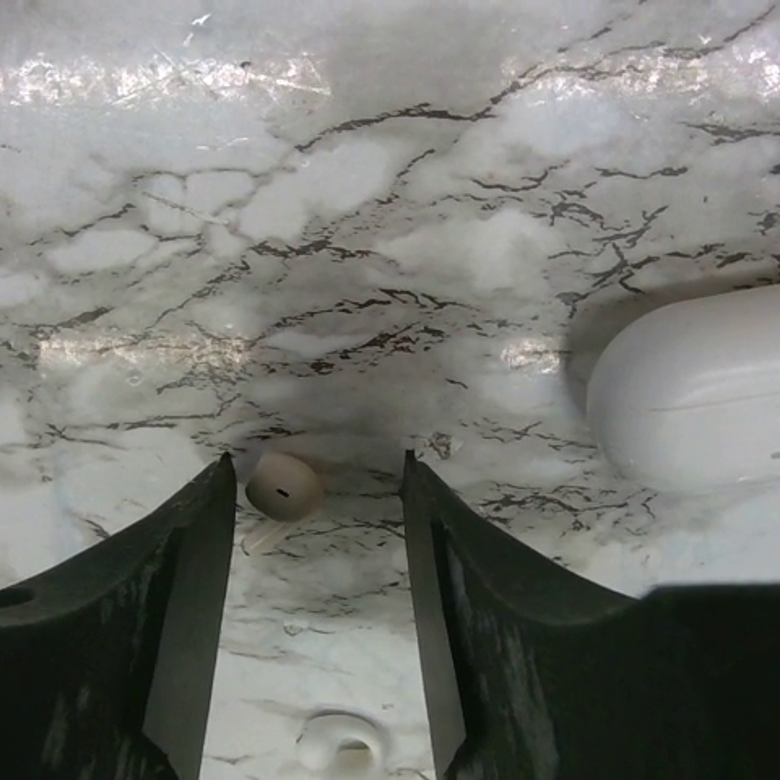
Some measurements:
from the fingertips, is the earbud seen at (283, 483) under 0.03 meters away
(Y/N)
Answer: Y.
